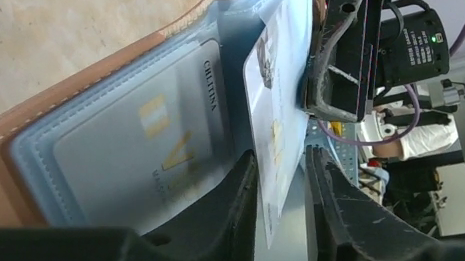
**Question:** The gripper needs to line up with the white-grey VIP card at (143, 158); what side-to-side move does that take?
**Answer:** Probably 3.7 cm to the left.

